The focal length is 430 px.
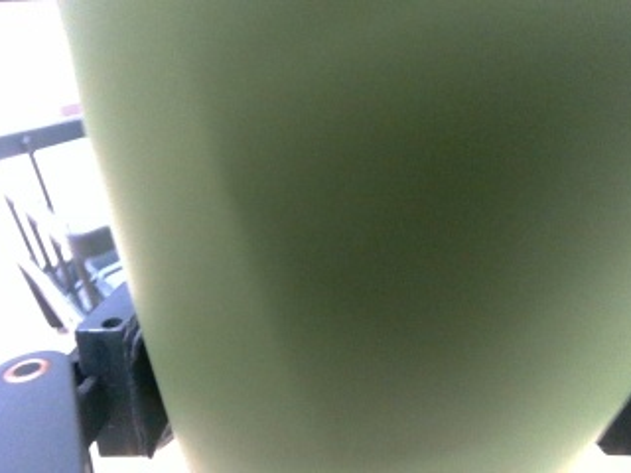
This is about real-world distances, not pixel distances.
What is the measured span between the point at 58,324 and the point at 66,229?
0.130m

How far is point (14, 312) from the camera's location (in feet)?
0.754

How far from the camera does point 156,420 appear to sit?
0.078m

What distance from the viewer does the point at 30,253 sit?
175mm

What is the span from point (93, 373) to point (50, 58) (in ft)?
5.906

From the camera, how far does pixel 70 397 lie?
62mm

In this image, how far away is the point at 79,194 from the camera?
336mm

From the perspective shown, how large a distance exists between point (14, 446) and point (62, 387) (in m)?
0.011

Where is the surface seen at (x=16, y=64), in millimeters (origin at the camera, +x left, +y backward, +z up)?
(999, -1431, 578)

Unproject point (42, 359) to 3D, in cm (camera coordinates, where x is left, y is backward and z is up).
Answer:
(4.5, -7.0, -2.0)

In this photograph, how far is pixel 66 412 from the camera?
0.060 metres

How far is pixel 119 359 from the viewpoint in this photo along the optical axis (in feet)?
0.229

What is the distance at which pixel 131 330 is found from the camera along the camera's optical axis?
0.234 ft

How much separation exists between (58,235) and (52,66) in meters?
1.744

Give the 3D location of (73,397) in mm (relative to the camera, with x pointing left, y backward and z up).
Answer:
(35, -63, -24)

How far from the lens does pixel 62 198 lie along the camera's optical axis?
0.331m

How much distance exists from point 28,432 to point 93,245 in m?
0.072
